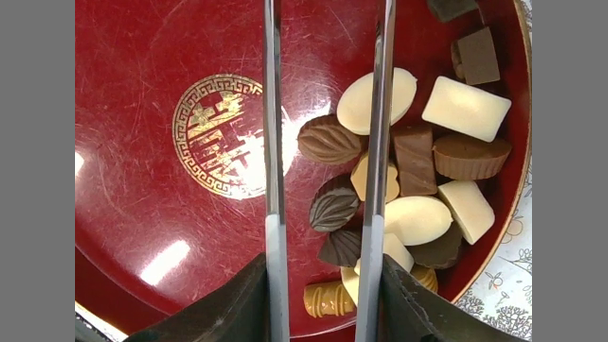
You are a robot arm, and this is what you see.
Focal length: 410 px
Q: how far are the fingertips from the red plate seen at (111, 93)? 16.6 centimeters.
